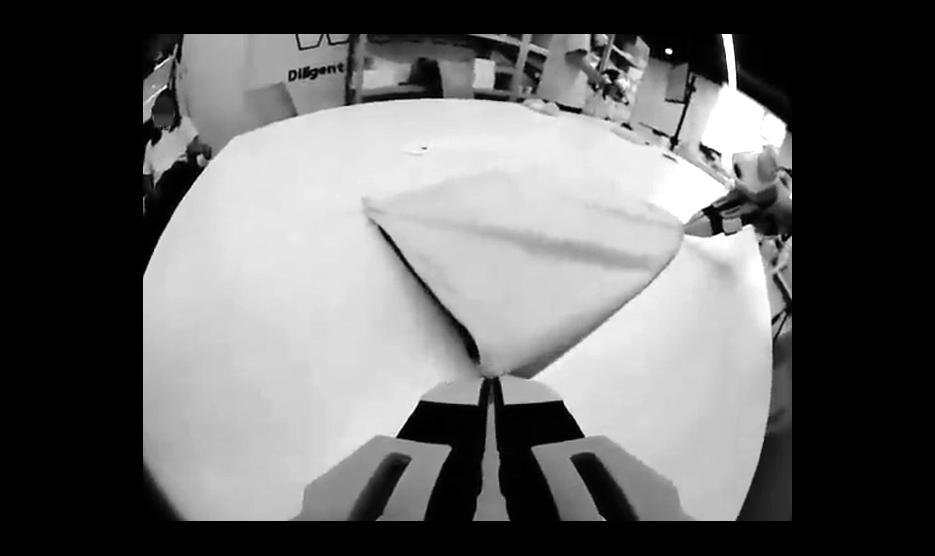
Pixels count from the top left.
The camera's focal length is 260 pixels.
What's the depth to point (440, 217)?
8.8 inches.
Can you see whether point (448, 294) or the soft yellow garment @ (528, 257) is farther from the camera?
The soft yellow garment @ (528, 257).
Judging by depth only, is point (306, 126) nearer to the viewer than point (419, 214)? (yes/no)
No.
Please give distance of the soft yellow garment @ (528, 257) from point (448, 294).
2.7 inches.
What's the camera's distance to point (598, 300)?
7.0 inches.
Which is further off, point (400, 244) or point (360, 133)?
Point (360, 133).
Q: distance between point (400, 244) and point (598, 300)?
6.2 inches.
